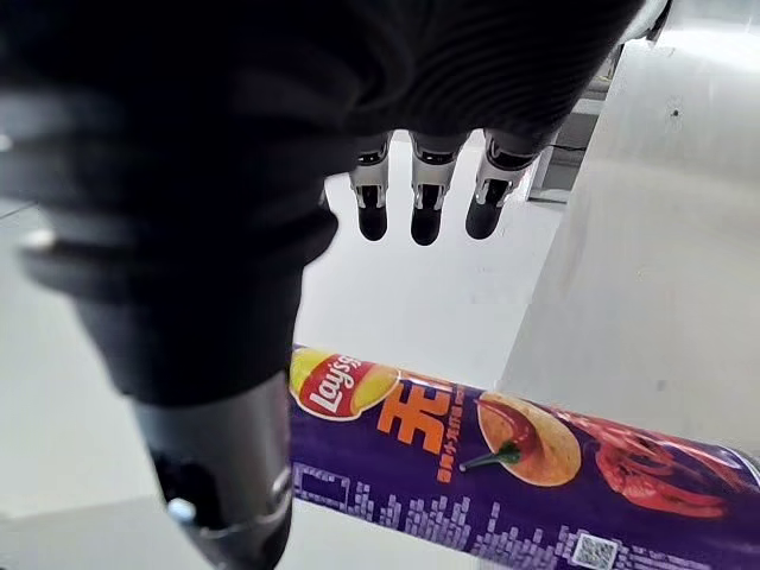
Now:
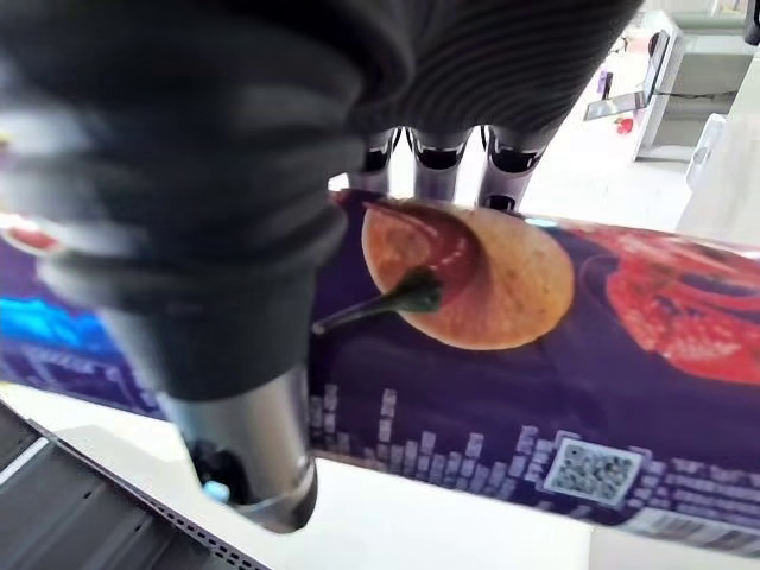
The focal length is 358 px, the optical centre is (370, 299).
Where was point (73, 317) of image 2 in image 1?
out of view
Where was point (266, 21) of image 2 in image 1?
on the gripper
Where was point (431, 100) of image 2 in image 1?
on the gripper
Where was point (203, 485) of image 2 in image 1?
on the gripper
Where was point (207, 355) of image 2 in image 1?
on the gripper
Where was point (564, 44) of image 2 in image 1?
on the gripper
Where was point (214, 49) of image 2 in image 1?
on the gripper
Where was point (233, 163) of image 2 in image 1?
on the gripper
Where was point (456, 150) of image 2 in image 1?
on the gripper
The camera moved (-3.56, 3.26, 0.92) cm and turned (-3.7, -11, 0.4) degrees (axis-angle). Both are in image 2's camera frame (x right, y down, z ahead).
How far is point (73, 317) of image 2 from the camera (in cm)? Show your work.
In image 1: out of view, so can't triangulate
Depth ≈ 8.8 cm
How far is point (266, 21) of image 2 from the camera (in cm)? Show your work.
In image 1: it moves with the camera, so can't triangulate
Depth ≈ 3.8 cm
